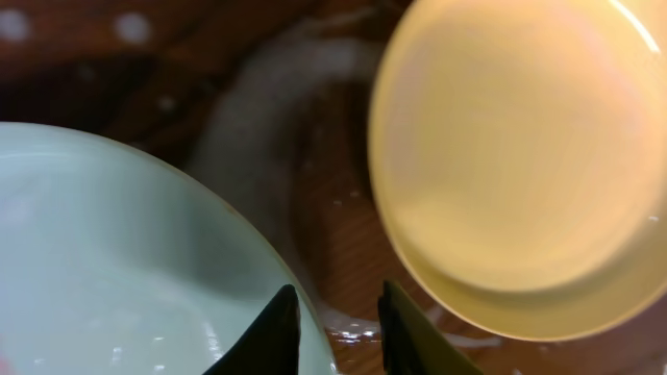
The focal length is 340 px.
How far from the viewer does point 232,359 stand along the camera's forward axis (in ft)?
0.19

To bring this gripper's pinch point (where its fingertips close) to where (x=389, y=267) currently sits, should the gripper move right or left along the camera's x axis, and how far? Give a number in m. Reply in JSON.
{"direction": "right", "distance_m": 0.028}

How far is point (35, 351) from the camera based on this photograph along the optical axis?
13.6cm

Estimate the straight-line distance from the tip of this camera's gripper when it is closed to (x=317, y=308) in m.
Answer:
0.07

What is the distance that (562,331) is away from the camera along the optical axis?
16.5 cm

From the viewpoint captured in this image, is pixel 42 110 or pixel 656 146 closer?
pixel 42 110

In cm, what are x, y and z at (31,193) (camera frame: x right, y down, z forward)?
(-11.7, 0.3, 13.1)

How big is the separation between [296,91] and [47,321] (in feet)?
0.47

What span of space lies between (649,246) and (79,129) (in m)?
0.29

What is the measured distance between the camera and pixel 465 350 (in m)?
0.17

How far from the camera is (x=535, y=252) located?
0.572 feet

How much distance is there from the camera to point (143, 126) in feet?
0.46

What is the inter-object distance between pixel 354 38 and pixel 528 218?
0.12 m

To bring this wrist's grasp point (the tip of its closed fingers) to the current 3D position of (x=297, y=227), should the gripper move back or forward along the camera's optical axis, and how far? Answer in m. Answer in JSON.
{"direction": "forward", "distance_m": 0.058}

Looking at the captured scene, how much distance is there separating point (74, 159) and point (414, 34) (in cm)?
15.3

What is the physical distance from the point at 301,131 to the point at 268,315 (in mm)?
92

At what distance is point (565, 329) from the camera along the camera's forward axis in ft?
0.55

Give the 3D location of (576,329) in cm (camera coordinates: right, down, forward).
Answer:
(12.3, 7.1, 16.6)

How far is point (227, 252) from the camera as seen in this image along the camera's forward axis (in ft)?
0.48

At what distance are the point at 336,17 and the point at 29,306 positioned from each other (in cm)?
17.7

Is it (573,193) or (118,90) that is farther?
(573,193)

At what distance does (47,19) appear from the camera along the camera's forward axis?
0.431ft

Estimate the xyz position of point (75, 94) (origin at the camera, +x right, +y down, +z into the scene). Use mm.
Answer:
(-102, -37, 134)

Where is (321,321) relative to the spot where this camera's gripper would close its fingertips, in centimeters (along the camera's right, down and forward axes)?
(-0.4, 2.8, 6.3)

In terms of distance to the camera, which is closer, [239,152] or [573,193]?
[239,152]
